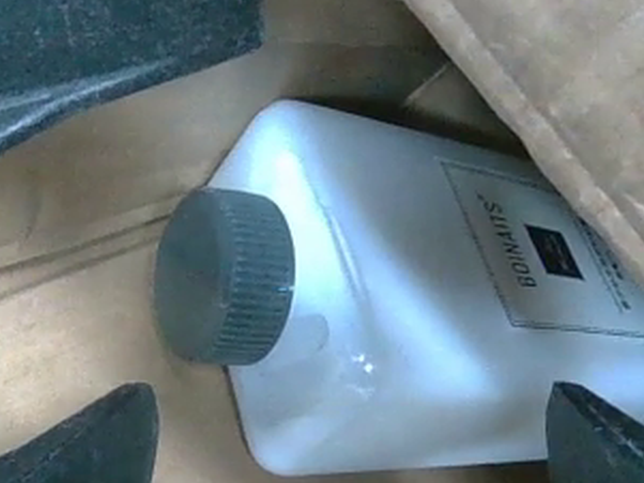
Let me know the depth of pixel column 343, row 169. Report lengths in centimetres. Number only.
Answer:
17.8
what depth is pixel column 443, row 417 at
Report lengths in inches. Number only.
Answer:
6.7
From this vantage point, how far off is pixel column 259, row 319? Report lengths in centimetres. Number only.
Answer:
16.4
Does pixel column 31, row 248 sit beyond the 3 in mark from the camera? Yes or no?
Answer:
yes
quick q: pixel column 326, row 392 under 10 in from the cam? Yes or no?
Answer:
yes
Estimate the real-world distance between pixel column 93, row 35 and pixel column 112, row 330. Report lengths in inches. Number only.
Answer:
3.2
